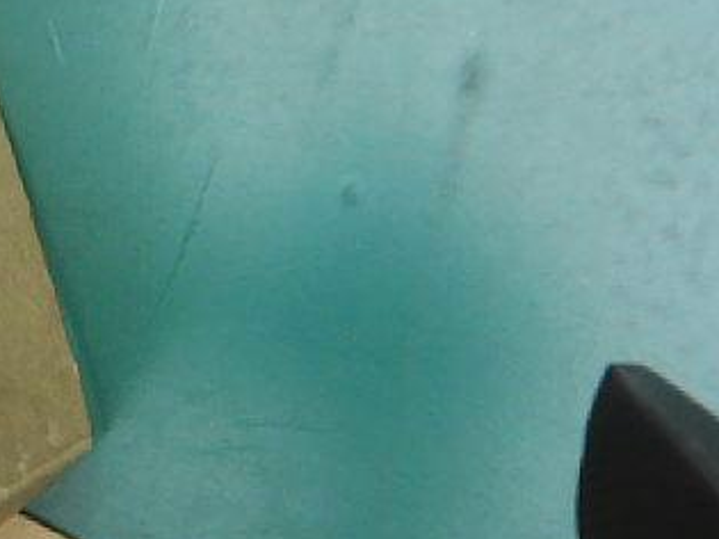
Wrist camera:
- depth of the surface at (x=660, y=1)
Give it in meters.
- Estimated at 0.248 m.
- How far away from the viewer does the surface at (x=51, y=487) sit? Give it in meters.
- Looks like 0.256 m.
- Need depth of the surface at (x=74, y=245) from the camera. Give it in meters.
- Maybe 0.252 m.
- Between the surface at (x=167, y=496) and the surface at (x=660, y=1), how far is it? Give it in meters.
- roughly 0.153 m
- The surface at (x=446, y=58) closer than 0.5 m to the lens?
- Yep
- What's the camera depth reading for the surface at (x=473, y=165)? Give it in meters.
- The camera is 0.251 m from the surface at (x=473, y=165).
